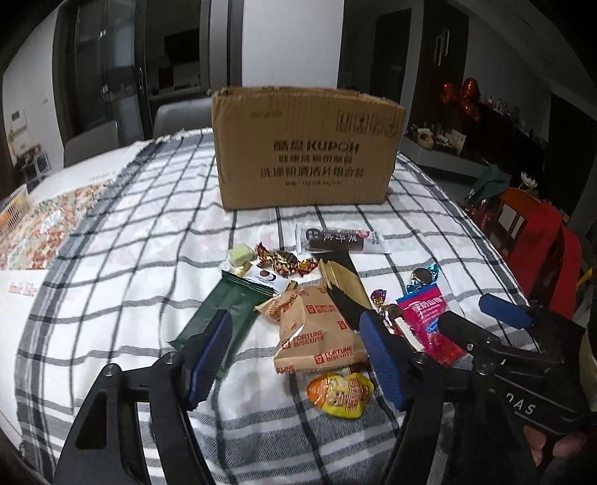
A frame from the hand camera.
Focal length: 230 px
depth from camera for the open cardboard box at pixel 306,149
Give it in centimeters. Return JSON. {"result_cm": 24.6}
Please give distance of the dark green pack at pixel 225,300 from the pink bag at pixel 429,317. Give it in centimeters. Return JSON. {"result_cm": 17.8}
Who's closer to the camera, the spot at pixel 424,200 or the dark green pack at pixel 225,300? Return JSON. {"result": "dark green pack at pixel 225,300"}
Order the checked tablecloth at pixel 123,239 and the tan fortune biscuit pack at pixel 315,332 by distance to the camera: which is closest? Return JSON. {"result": "tan fortune biscuit pack"}
